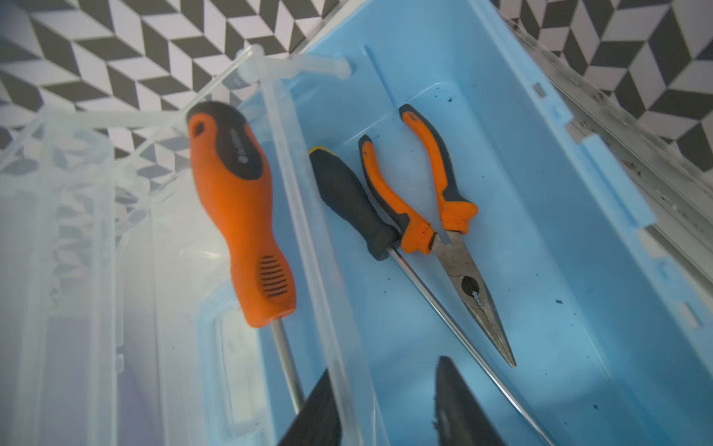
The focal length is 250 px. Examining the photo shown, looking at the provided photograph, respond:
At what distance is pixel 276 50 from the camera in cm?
25.7

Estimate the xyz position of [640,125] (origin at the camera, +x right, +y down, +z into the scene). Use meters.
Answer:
(0.183, -0.063, 0.164)

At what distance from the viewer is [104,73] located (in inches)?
8.41

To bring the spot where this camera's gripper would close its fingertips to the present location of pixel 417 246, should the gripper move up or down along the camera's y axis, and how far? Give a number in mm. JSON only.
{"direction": "up", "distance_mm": 40}

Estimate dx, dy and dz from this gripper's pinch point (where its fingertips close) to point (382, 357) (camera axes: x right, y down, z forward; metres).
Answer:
(0.008, 0.029, 0.069)

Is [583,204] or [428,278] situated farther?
[428,278]

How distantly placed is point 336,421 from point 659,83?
0.243m

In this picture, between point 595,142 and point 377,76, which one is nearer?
point 595,142

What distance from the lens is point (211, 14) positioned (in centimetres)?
21.4

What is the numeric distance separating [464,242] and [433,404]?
0.308ft

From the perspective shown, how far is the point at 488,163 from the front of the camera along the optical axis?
16.2 centimetres

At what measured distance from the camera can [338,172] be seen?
175 millimetres

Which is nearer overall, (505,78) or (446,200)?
(505,78)

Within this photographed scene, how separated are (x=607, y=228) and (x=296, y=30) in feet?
0.953

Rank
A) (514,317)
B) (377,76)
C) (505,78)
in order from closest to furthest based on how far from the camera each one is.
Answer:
(505,78), (514,317), (377,76)

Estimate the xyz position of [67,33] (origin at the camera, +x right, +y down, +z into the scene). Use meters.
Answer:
(-0.221, -0.135, 0.187)

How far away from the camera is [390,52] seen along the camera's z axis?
6.32 inches

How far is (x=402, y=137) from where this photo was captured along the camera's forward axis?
0.606 feet

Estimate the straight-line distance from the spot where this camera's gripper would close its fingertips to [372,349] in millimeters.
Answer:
76

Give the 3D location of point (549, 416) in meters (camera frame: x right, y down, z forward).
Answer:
(0.098, 0.093, 0.130)

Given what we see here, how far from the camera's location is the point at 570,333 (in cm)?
13.4

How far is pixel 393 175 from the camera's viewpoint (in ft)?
0.597

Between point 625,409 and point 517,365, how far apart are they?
0.046 meters

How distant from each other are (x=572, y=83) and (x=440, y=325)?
18.9 cm

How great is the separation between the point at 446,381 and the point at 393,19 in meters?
0.173

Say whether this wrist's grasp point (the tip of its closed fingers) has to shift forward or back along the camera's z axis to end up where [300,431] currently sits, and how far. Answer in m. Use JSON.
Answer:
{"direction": "back", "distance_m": 0.033}

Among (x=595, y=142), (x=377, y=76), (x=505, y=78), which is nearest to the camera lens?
(x=595, y=142)
